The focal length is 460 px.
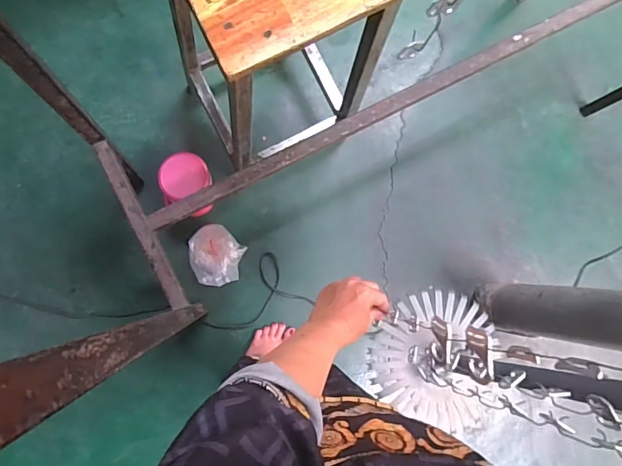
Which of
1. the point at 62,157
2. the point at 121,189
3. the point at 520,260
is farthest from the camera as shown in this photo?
the point at 520,260

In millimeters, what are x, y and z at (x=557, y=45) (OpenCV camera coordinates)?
(657, -501, 1341)

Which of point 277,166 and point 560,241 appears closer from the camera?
point 277,166

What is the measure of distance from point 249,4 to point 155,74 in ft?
2.368

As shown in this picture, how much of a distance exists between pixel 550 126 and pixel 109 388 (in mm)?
1368

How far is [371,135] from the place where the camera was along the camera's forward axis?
126.4 cm

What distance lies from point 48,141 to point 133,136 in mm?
233

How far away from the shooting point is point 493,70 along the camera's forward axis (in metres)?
1.336

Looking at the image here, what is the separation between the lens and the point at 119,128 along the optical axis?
46.38 inches

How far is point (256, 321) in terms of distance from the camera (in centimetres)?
114.6

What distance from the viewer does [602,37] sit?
1.377 meters

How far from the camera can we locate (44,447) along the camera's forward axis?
1.024 m

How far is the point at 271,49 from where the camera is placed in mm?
589

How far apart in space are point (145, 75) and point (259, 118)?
32.8 cm

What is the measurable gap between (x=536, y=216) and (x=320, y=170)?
24.12 inches

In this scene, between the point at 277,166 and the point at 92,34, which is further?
the point at 92,34

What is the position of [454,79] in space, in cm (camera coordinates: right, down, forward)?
(27.8, -30.1, 95.7)

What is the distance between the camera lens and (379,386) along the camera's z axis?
0.653m

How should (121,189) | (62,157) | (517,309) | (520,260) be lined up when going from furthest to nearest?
(520,260) → (62,157) → (517,309) → (121,189)

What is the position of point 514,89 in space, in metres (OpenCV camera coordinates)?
(0.549, -0.386, 1.338)

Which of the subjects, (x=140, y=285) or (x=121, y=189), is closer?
(x=121, y=189)

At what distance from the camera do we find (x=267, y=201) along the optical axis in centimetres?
120.1

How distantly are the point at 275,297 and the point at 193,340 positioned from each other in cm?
23.6
